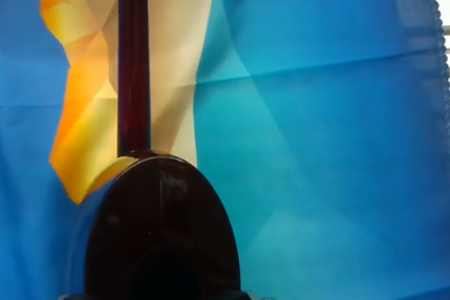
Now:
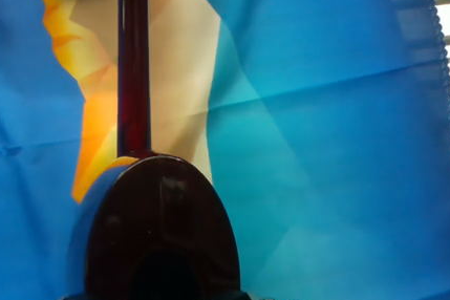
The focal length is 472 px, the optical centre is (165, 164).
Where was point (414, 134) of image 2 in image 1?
[409, 124]
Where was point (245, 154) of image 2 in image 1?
[233, 133]
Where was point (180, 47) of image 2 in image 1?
[171, 18]
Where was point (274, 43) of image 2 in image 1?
[268, 21]
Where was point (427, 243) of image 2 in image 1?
[417, 238]
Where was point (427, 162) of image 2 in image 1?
[421, 153]
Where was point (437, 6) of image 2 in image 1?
out of view
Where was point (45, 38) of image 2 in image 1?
out of view
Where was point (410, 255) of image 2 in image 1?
[399, 249]
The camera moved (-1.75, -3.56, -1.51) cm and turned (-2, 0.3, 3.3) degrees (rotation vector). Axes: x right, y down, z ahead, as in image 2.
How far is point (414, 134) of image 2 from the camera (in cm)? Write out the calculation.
In image 1: (409, 124)
Lens distortion: small
With the camera's turn undone = (409, 124) rotated by (2, -0.3, -3.3) degrees = (404, 94)
Parallax in y = 94 - 134 = -40 px
Pixels from centre = 94 - 164 = -70 px
Depth = (focal length · move down - pixels from centre · move ahead) / parallax = (472 · (-3.56) - (-70) · (-1.51)) / (-40) = (-1680.32 - 105.7) / (-40) = -1786.02 / (-40) = 44.7 cm
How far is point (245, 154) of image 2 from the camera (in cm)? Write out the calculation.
In image 1: (233, 133)
Lens distortion: small
With the camera's turn undone = (233, 133) rotated by (2, -0.3, -3.3) degrees = (228, 113)
Parallax in y = 113 - 154 = -41 px
Pixels from centre = 113 - 164 = -51 px
Depth = (focal length · move down - pixels from centre · move ahead) / parallax = (472 · (-3.56) - (-51) · (-1.51)) / (-41) = (-1680.32 - 77.01) / (-41) = -1757.33 / (-41) = 42.9 cm
